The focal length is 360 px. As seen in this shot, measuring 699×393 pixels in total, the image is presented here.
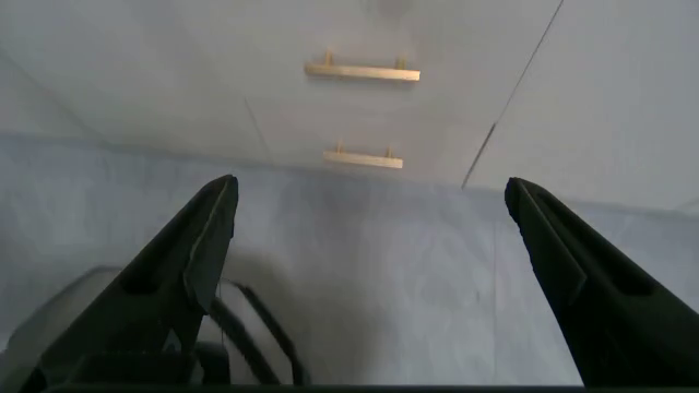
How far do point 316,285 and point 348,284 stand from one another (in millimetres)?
68

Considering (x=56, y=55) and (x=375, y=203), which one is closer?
(x=56, y=55)

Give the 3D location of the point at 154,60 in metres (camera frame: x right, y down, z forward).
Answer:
(-0.278, -0.196, 0.509)

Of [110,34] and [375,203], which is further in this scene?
[375,203]

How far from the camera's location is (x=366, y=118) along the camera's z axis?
54.2 centimetres

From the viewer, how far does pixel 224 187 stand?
0.13 m

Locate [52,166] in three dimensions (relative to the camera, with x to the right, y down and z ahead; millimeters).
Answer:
(-755, -78, 904)

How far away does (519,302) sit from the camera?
2.291ft

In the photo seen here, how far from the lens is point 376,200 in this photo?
2.624 ft

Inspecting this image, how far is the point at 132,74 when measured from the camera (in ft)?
1.80

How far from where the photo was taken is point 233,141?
26.87 inches

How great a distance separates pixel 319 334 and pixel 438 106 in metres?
0.49

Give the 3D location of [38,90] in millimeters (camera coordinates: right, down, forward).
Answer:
(-557, -193, 636)

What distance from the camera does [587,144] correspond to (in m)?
0.51

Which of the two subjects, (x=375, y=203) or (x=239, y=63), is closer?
(x=239, y=63)

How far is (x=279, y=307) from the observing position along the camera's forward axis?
2.395 feet

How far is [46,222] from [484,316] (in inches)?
39.85

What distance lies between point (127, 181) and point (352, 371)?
0.69 metres

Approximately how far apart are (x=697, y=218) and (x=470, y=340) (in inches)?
21.35

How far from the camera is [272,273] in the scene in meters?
0.75

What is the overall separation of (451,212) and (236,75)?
51.3 centimetres
